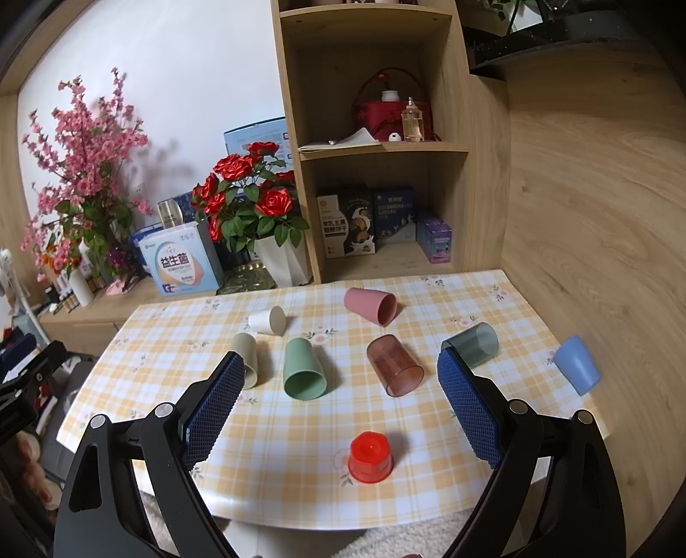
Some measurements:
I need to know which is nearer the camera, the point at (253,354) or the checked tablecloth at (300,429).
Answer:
Going with the checked tablecloth at (300,429).
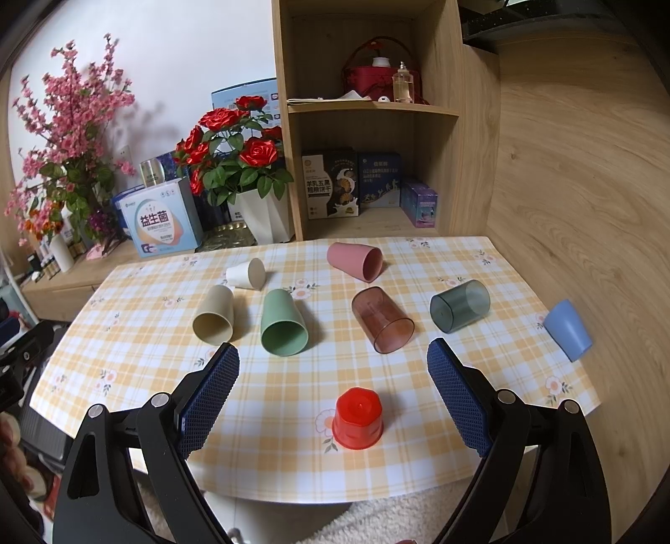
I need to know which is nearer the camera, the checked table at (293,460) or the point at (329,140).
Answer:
Going with the checked table at (293,460).
